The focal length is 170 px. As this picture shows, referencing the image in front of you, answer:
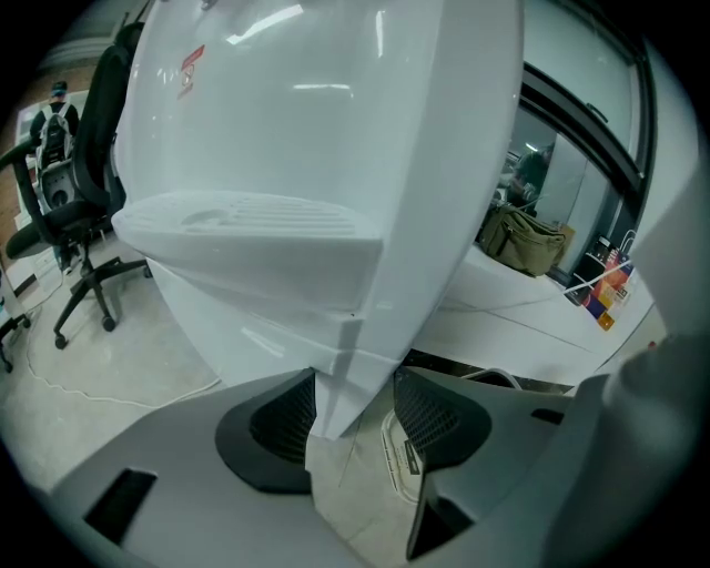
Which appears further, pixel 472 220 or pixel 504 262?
pixel 504 262

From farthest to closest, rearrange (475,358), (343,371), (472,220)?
(475,358) > (343,371) > (472,220)

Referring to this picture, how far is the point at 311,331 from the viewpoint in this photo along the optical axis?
7.6 centimetres

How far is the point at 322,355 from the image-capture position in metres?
0.084

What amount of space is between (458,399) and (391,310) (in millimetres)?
42

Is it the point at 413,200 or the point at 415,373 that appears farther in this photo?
the point at 415,373

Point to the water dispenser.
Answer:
(312, 134)

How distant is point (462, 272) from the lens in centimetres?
32.1

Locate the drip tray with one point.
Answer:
[267,214]

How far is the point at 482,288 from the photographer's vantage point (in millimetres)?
323

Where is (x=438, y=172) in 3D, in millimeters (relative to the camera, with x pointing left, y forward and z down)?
(-22, 36, -30)

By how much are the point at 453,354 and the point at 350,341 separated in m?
0.489

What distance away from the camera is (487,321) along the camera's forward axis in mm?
350

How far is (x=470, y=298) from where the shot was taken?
1.117ft

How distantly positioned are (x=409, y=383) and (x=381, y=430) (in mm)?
323

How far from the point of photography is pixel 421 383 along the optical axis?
6.7 cm

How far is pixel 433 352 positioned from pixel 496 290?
0.243 m

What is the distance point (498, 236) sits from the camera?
1.174ft

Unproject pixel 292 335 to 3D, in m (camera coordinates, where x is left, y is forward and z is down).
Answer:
(0.032, 0.082, 0.026)
